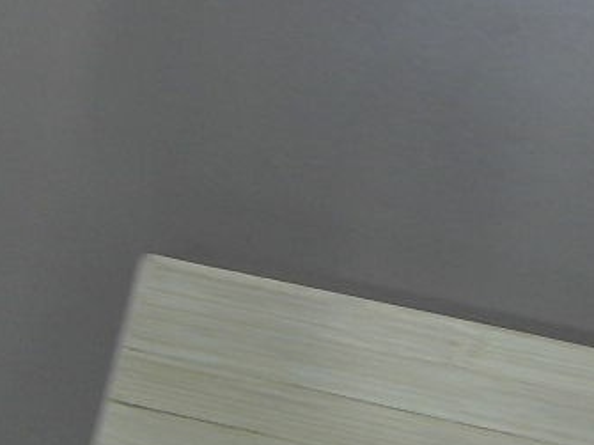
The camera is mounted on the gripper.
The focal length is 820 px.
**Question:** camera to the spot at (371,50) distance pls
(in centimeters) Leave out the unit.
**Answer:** 37.6

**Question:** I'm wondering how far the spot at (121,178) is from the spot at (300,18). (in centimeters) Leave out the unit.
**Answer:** 11.1

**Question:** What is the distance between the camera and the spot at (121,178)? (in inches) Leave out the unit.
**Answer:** 15.0

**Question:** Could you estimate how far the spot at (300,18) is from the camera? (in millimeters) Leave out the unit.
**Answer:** 379

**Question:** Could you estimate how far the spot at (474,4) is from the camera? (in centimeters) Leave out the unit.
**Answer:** 37.4

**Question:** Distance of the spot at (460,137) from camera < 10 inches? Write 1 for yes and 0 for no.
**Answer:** 0

